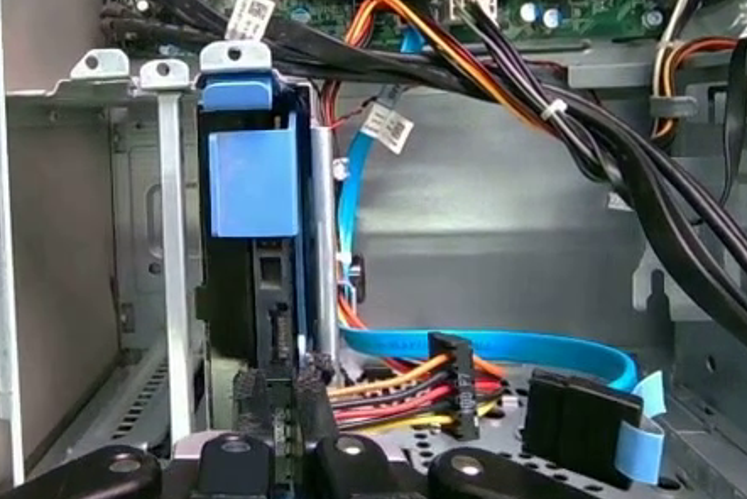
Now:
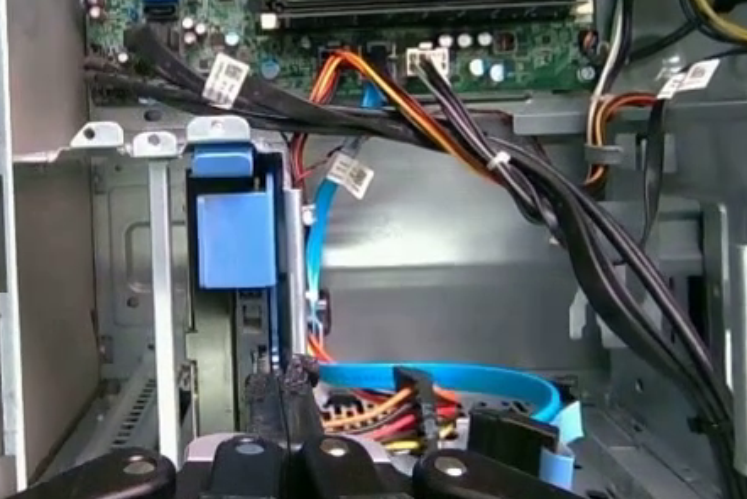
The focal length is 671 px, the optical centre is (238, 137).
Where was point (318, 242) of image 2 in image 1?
[351, 202]
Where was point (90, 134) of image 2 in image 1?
[92, 63]
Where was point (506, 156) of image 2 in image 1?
[562, 104]
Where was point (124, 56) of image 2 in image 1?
[144, 4]
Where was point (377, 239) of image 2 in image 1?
[417, 202]
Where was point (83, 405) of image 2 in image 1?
[100, 375]
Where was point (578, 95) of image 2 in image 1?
[643, 44]
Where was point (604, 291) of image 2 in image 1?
[681, 252]
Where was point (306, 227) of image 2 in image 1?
[337, 182]
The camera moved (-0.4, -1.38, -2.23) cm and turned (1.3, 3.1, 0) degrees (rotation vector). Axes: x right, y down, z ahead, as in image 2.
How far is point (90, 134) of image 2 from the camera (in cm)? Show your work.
In image 1: (92, 63)
Lens distortion: small
Corrected for the turn = (92, 63) rotated by (-1.3, -3.1, 0) degrees = (54, 77)
Shift in y = 77 - 134 = -57 px
Pixels from centre = 77 - 137 = -60 px
Depth = (focal length * move down - pixels from centre * move ahead) / shift = (671 * (-1.38) - (-60) * (-2.23)) / (-57) = (-925.98 - 133.8) / (-57) = -1059.78 / (-57) = 18.6 cm
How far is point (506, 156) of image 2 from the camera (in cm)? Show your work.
In image 1: (562, 104)
Lens distortion: small
Corrected for the turn = (562, 104) rotated by (-1.3, -3.1, 0) degrees = (518, 120)
Shift in y = 120 - 156 = -36 px
Pixels from centre = 120 - 137 = -17 px
Depth = (focal length * move down - pixels from centre * move ahead) / shift = (671 * (-1.38) - (-17) * (-2.23)) / (-36) = (-925.98 - 37.91) / (-36) = -963.89 / (-36) = 26.8 cm
